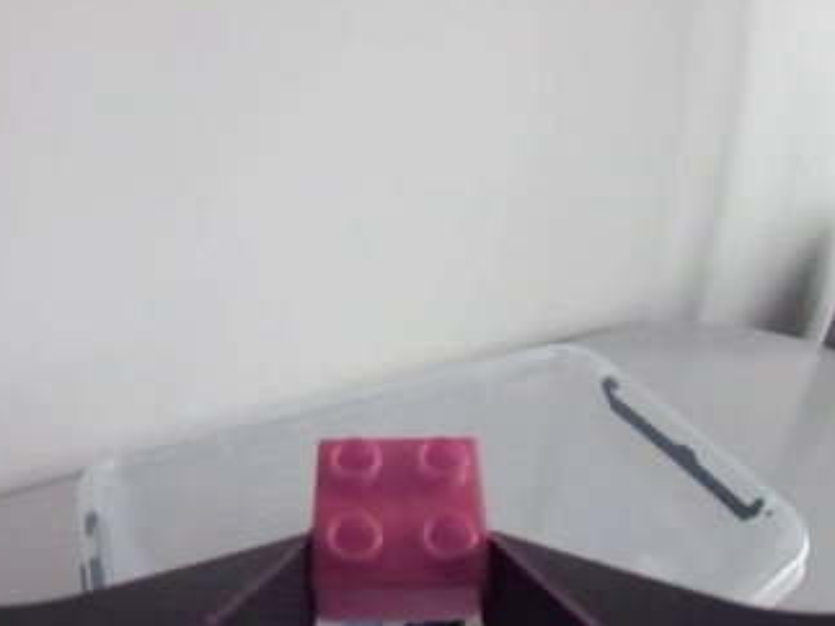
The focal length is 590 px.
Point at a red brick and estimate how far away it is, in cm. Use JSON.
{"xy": [401, 516], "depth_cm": 10.3}
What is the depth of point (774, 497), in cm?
23.0
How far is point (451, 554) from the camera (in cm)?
9.9
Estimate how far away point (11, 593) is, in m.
0.362
